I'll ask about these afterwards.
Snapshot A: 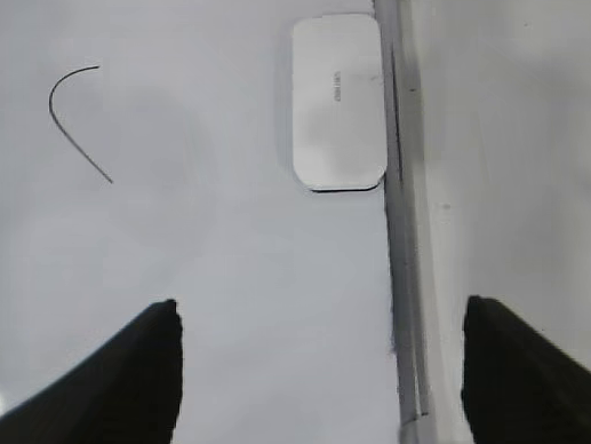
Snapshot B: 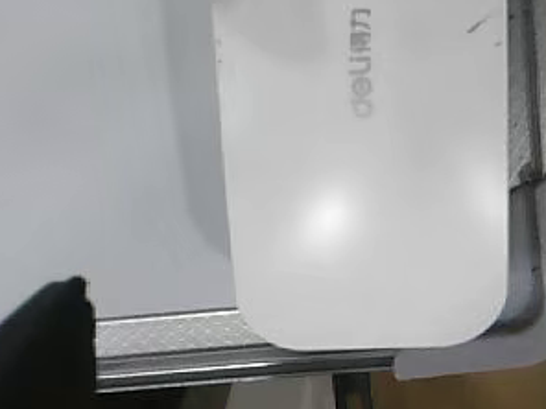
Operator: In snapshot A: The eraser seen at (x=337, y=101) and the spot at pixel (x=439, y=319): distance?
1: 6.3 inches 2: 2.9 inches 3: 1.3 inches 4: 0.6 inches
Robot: 1
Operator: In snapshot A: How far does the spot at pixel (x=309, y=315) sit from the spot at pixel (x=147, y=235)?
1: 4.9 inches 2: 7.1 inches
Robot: 1
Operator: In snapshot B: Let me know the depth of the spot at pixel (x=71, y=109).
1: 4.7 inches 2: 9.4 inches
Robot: 2
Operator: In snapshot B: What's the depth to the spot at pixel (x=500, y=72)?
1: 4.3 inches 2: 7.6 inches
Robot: 2
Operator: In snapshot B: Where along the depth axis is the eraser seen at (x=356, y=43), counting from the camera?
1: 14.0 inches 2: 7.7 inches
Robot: 2
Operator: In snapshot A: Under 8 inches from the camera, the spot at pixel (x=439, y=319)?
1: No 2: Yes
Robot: 1
